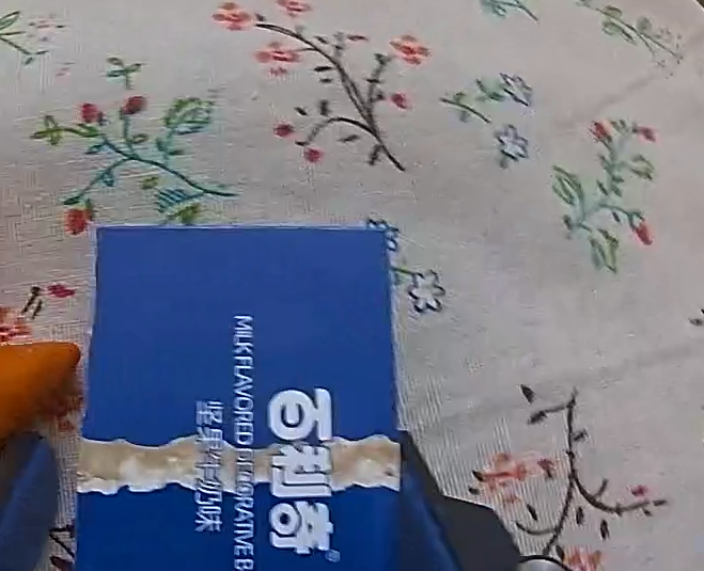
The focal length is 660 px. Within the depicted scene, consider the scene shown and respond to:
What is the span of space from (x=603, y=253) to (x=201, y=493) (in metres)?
0.111

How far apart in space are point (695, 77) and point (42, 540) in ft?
0.754

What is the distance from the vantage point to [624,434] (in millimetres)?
141

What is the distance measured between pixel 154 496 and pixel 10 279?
0.184 ft

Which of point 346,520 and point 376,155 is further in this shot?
point 376,155

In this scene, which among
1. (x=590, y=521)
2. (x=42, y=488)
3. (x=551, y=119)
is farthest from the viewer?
(x=551, y=119)

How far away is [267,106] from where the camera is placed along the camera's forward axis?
144 millimetres

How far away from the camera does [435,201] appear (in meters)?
0.148

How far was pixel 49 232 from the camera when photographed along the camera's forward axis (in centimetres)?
12.5

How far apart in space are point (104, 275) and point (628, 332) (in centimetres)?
11.9

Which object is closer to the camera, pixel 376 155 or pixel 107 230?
pixel 107 230

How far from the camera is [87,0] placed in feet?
0.477

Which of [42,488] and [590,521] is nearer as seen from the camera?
[42,488]

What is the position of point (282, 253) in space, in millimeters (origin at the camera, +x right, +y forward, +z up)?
(-13, 120, 6)

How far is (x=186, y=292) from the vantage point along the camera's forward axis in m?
0.113

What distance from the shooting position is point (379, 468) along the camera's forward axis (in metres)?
0.109

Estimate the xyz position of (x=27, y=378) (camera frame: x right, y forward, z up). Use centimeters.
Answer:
(-5.7, 10.7, -1.7)

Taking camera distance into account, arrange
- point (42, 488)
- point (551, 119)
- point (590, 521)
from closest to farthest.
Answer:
point (42, 488), point (590, 521), point (551, 119)

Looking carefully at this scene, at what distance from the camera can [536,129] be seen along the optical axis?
165 mm

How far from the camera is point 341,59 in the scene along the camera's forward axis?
155 millimetres

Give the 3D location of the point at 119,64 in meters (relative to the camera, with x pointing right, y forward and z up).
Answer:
(-0.052, 0.139, 0.051)

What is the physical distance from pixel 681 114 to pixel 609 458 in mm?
113

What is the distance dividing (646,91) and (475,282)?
0.321 feet
